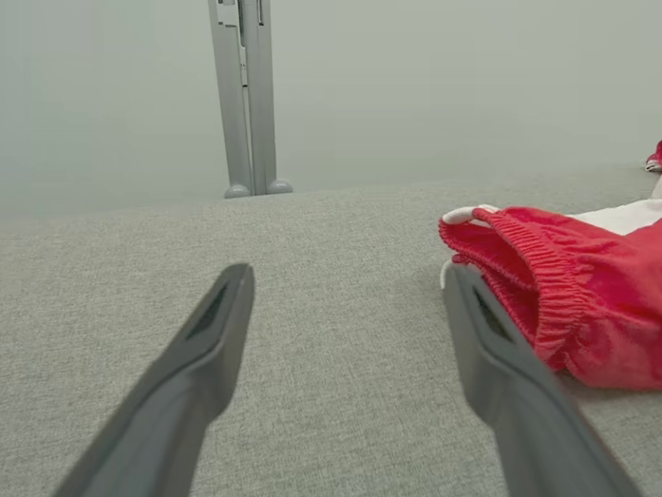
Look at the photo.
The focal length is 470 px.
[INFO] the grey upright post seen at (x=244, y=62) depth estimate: 25.3 inches
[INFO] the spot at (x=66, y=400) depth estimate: 8.3 inches
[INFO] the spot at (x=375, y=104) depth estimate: 28.5 inches
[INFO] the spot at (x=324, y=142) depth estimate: 28.9 inches
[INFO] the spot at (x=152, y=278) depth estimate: 11.4 inches
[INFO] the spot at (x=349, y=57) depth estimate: 26.6 inches
